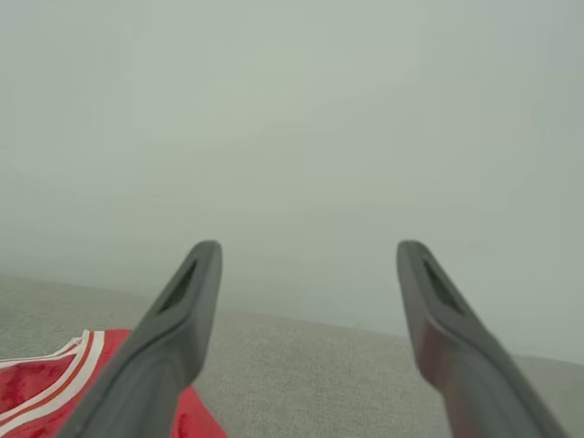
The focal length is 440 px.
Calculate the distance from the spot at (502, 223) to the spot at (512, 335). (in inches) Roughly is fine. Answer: That's roughly 7 inches.
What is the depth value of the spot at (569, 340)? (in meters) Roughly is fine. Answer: Looks like 0.63 meters.
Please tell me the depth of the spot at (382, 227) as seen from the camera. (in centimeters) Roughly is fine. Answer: Approximately 63 centimeters.
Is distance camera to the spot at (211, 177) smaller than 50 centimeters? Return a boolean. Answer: False
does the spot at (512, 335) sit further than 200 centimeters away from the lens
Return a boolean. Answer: False
